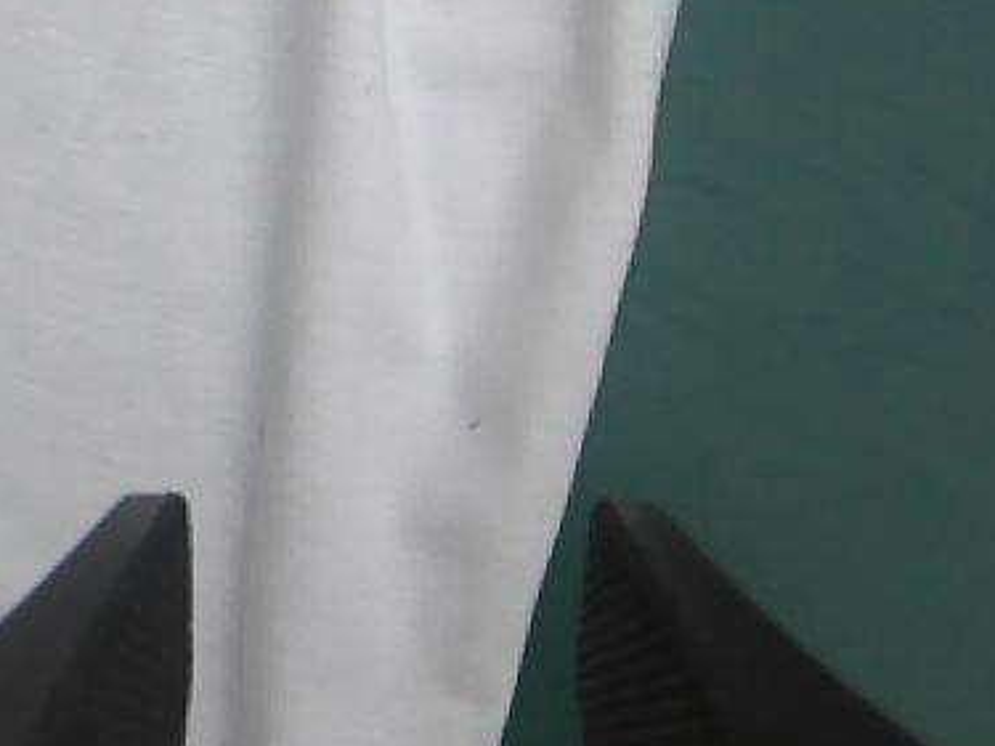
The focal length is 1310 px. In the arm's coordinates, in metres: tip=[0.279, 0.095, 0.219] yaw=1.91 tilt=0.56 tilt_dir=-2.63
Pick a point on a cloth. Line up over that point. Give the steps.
Cloth: pixel (83, 88)
Spot straight below the gripper: (444, 545)
Offset right in the picture ~ -0.077 m
Offset up in the picture ~ 0.091 m
Picture right, in the arm's axes = (cos(yaw), sin(yaw)) = (cos(1.91), sin(1.91)) = (-0.333, 0.943)
Picture up, in the arm's axes = (-sin(yaw), cos(yaw)) = (-0.943, -0.333)
Move = offset right * picture right + offset up * picture up = -0.077 * (-0.333, 0.943) + 0.091 * (-0.943, -0.333) = (-0.060, -0.103) m
New position = tip + move = (0.279, 0.095) + (-0.060, -0.103) = (0.219, -0.008) m
Length of the move = sqrt((-0.060)**2 + (-0.103)**2) = 0.119 m
Lined up to begin with (within 0.02 m)? 0.119 >= 0.02, so no
